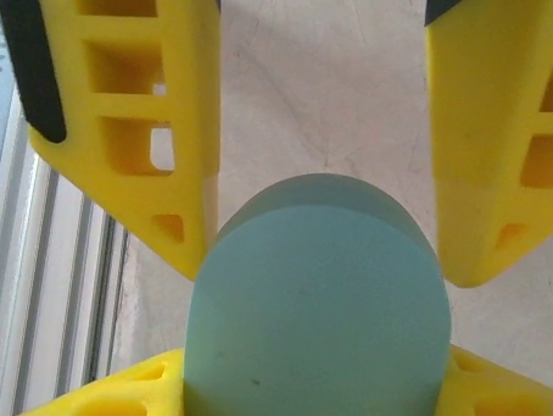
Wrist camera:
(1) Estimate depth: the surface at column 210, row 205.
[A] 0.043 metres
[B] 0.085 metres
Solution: [B]
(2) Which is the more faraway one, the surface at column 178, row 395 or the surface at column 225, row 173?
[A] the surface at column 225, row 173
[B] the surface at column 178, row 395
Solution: [A]
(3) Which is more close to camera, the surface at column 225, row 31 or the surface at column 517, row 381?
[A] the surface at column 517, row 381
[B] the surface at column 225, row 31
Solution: [A]
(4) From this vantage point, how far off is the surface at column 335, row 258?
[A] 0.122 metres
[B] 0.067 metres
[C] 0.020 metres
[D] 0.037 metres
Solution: [B]
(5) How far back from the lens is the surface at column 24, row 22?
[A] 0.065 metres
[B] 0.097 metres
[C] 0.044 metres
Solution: [A]
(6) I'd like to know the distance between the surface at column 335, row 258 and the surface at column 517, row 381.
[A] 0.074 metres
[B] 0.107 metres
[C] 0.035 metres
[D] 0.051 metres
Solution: [C]
